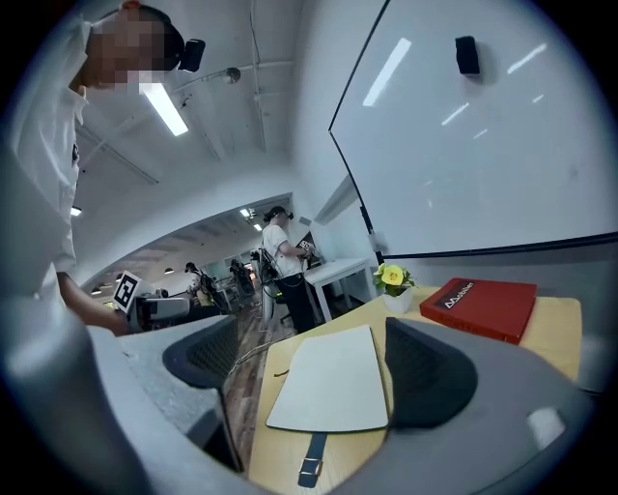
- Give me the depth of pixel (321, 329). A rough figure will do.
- Approximately 49 cm.
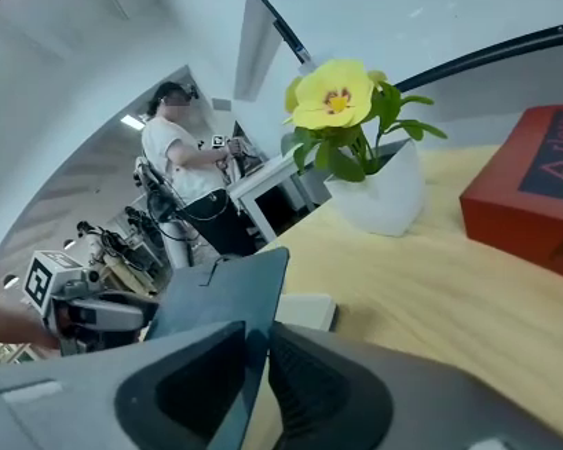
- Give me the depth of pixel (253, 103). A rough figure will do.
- Approximately 200 cm.
